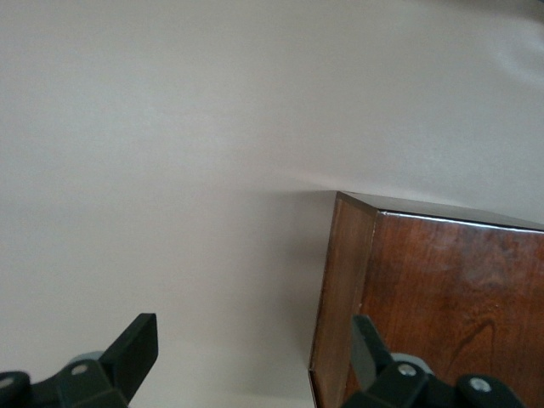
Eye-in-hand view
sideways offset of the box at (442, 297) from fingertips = 20.6 cm right.
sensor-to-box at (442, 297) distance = 38.2 cm.
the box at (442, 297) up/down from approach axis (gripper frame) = 6.2 cm down.
